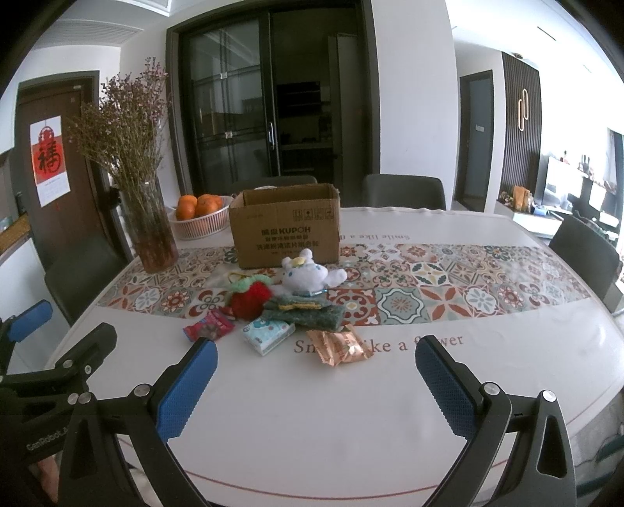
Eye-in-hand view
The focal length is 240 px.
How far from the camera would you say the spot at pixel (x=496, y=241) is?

Approx. 23.9 inches.

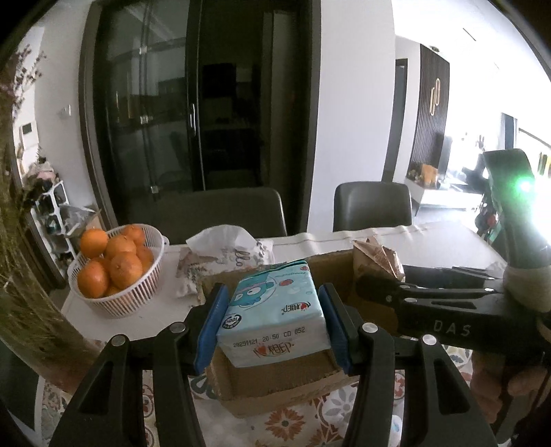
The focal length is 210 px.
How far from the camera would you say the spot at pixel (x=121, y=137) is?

Approx. 41.7 inches.

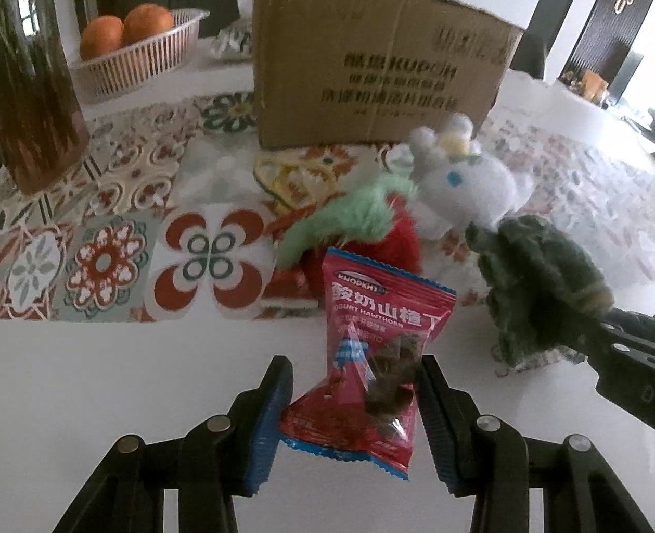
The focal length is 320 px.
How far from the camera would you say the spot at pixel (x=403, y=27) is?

Approx. 7.5 inches.

